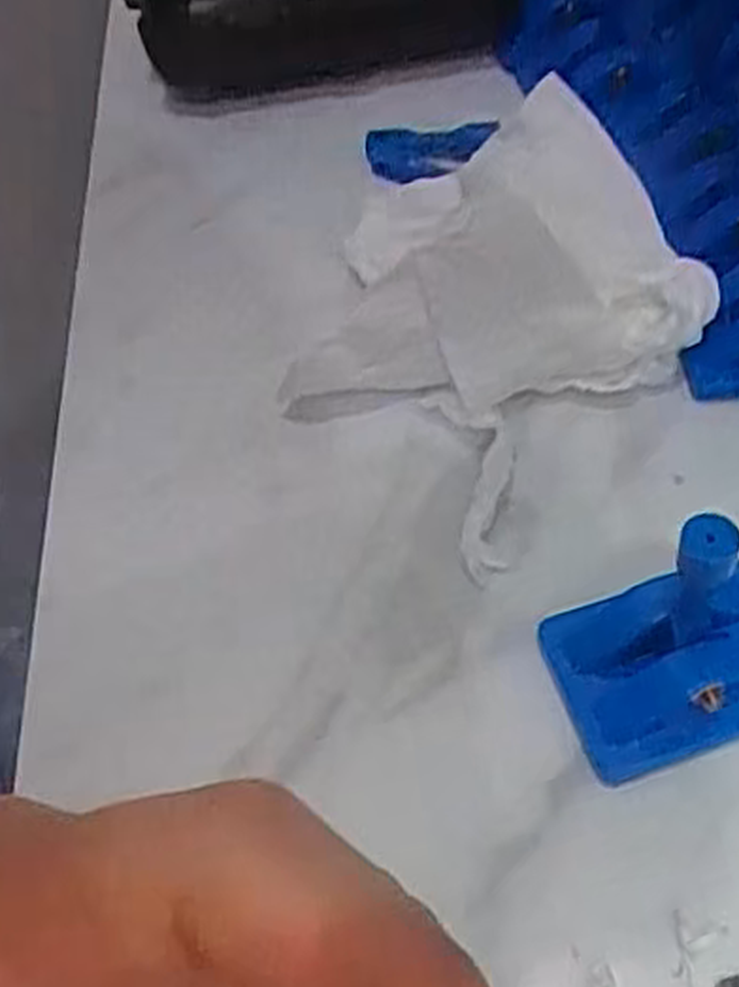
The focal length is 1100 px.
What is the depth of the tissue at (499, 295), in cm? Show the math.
Opposite edges: (576, 95), (289, 419)
True size ~ 9.8 cm
Size in the image = sqrt((576 - 289)**2 + (419 - 95)**2) = 433 px
Distance from the camera = focal length * true size / size in the image = 1100 * 9.8 / 433 = 24.9 cm
